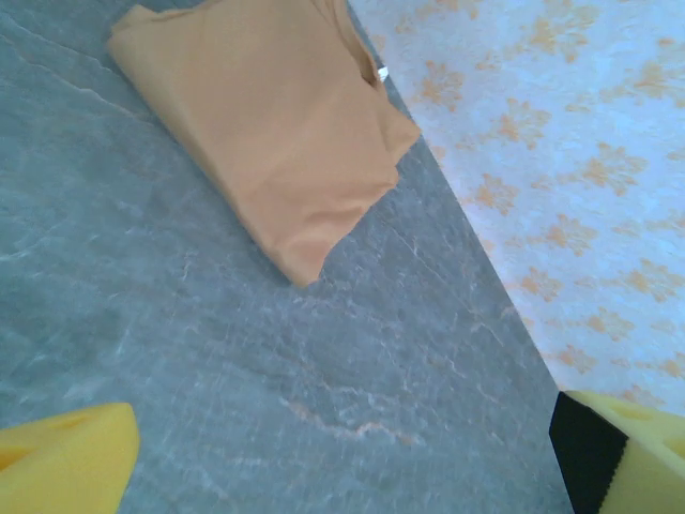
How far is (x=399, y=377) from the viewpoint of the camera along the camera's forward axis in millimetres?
428

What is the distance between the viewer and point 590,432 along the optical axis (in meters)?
0.080

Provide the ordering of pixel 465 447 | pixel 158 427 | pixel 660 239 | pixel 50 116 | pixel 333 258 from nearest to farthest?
pixel 50 116 → pixel 158 427 → pixel 333 258 → pixel 660 239 → pixel 465 447

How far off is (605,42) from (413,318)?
0.972 ft

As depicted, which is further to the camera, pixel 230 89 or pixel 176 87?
pixel 230 89

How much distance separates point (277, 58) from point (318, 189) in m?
0.107

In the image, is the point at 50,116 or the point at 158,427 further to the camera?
the point at 158,427

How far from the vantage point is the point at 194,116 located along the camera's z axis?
28.8cm

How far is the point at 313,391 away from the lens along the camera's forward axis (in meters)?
0.364

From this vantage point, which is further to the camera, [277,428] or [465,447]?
[465,447]

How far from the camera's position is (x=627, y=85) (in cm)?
34.9

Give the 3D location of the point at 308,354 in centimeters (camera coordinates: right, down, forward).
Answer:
(-2.5, 8.4, 36.5)

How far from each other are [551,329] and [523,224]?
179 millimetres

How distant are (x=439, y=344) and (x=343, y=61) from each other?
307 millimetres

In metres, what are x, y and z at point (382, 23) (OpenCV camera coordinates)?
(0.047, -0.244, 0.434)

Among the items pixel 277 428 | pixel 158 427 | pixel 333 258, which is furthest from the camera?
pixel 333 258

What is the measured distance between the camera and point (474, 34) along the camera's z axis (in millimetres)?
392

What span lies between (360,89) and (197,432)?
0.305 meters

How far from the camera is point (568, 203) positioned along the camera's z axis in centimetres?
44.7

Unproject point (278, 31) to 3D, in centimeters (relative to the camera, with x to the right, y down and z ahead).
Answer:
(-4.7, -18.0, 33.3)

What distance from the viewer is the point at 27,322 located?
247 millimetres

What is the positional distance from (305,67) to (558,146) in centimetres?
26.0

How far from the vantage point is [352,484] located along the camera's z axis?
1.257 feet
